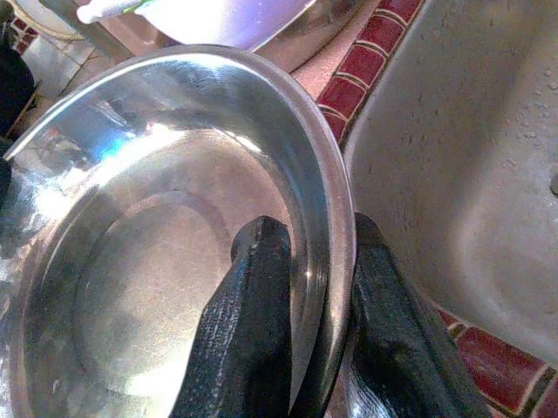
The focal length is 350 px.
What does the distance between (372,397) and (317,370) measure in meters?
0.010

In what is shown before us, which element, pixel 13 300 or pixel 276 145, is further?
pixel 13 300

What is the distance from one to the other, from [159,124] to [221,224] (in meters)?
0.056

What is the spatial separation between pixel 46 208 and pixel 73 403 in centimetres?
8.3

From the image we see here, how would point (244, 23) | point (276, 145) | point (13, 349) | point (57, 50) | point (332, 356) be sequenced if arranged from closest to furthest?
1. point (332, 356)
2. point (276, 145)
3. point (13, 349)
4. point (244, 23)
5. point (57, 50)

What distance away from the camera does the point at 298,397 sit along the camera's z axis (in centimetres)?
6.5

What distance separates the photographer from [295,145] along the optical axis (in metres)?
0.100

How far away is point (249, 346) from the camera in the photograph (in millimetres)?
58

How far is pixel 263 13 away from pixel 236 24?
0.046 ft

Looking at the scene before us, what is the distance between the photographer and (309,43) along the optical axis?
6.28 inches

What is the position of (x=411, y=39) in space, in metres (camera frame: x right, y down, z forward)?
(0.061, -0.076, 0.161)

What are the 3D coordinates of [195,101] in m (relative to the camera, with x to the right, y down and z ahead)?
(-0.032, -0.041, 0.139)

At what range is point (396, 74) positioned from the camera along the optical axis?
0.526 ft

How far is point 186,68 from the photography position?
0.128m

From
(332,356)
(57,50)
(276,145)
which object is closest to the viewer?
(332,356)

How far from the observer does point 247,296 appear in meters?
0.064

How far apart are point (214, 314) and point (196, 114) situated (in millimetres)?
101

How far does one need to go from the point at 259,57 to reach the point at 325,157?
0.048m

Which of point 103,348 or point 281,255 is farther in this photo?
point 103,348

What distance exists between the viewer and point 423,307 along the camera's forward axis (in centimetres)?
6.2

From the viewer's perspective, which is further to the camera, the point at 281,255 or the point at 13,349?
the point at 13,349

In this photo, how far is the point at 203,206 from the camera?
5.56 inches

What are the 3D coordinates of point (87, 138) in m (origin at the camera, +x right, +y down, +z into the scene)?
(-0.085, -0.030, 0.156)
